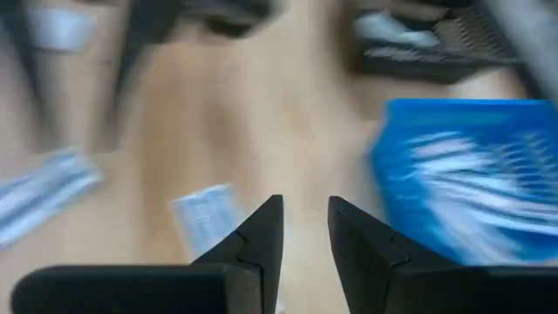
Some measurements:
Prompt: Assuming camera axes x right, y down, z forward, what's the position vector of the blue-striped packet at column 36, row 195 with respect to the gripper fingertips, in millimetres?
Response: (-159, 5, 62)

